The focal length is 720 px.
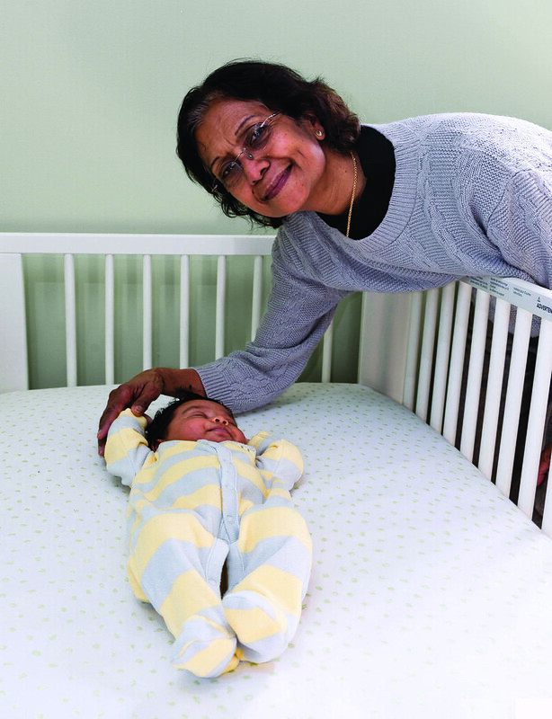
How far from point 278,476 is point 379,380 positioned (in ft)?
1.98

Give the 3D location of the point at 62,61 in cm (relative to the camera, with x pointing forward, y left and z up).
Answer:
(143, 42, 59)

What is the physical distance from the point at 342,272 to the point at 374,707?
73 cm

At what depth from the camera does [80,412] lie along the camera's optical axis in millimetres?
1339

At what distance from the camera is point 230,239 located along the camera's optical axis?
1478 millimetres

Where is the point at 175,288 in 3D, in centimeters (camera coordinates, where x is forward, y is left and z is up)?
(160, 22, 16)

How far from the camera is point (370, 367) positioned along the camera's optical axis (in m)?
1.59

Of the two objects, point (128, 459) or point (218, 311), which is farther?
point (218, 311)

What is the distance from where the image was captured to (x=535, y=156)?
101 centimetres

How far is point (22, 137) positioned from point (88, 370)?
511 mm

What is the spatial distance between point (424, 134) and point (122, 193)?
2.26 feet

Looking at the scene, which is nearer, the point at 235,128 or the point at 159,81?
the point at 235,128

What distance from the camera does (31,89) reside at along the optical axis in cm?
143

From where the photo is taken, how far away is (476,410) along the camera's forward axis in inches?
47.8

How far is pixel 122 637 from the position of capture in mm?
759

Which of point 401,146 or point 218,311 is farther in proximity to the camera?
point 218,311

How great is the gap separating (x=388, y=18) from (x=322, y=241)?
634 mm

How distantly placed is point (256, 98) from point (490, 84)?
812 millimetres

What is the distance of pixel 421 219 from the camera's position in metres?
1.10

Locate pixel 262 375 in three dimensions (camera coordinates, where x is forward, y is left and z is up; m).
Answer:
(1.36, 0.03, -0.03)

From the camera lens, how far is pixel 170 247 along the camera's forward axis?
1.45 metres
